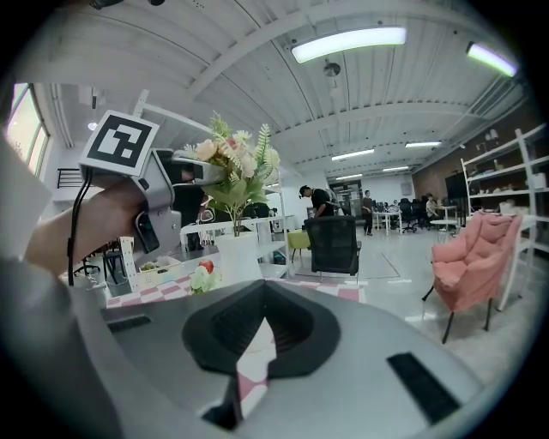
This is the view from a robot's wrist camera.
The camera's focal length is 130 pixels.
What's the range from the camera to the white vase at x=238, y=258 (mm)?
205
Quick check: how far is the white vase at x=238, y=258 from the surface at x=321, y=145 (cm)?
400.6
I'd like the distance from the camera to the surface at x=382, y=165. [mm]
4059
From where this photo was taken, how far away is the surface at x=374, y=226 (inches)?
180.7
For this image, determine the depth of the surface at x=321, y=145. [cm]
322.1
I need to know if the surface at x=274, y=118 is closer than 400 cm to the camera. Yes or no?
yes
